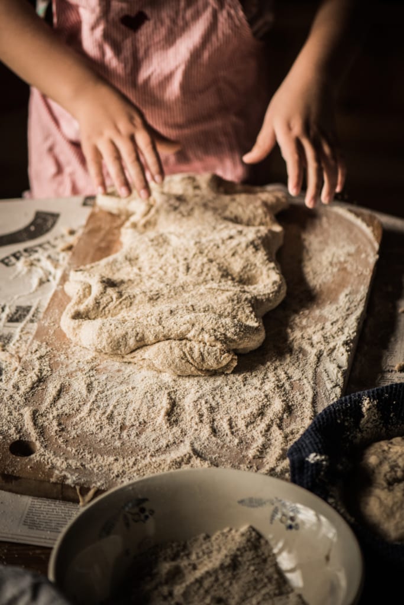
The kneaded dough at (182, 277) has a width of 9.0 inches.
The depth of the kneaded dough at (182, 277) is 41.4 inches.
